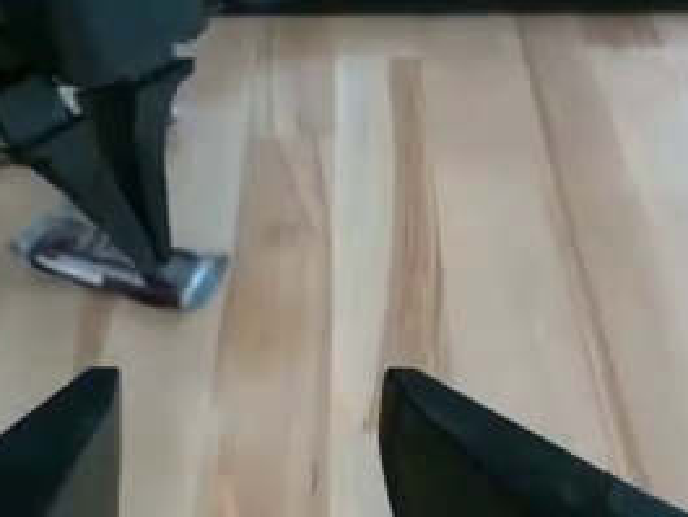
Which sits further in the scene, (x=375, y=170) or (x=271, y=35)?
(x=271, y=35)

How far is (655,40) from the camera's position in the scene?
47.8 cm

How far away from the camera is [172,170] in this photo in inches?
15.37

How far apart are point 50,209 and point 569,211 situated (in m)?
0.226

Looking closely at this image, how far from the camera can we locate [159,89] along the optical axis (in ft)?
0.936

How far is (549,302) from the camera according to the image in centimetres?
34.3

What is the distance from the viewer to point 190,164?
0.392 metres

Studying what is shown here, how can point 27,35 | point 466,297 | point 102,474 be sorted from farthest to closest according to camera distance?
point 466,297
point 27,35
point 102,474

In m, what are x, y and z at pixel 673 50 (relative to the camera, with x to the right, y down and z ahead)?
(0.165, -0.106, 0.470)

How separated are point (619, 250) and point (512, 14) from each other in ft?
0.609

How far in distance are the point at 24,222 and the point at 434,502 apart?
312 mm

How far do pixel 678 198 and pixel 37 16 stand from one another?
0.912 feet

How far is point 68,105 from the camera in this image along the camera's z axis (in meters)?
0.276

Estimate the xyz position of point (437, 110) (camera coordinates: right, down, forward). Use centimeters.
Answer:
(4.3, -7.2, 42.9)

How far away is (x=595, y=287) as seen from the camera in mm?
350

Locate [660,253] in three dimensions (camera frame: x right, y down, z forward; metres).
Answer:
(0.124, -0.002, 0.364)

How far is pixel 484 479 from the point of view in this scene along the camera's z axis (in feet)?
0.270

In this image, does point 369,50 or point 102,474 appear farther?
point 369,50

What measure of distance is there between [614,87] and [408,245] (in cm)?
15.6

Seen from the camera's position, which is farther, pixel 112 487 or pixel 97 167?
pixel 97 167

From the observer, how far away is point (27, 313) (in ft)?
1.061

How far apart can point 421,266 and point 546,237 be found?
0.178 ft

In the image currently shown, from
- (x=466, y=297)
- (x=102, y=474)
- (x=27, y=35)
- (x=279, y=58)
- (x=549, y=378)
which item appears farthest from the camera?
(x=279, y=58)
